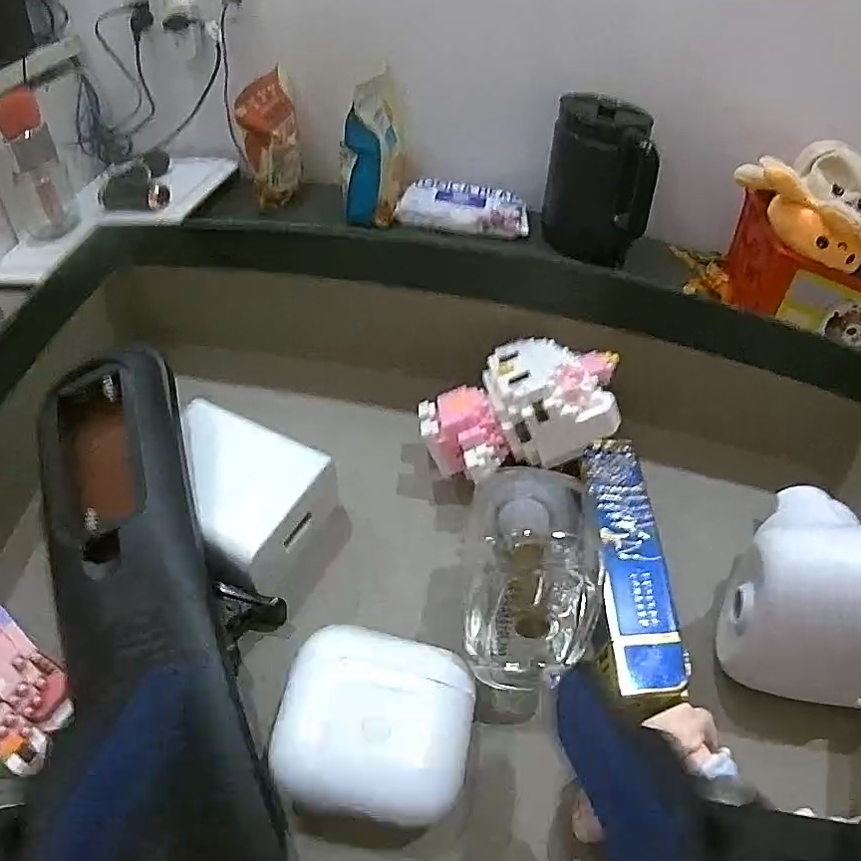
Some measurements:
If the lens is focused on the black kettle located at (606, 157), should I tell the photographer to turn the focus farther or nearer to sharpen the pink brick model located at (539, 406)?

nearer

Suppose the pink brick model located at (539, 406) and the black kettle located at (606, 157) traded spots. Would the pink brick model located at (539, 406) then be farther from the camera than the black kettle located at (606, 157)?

yes

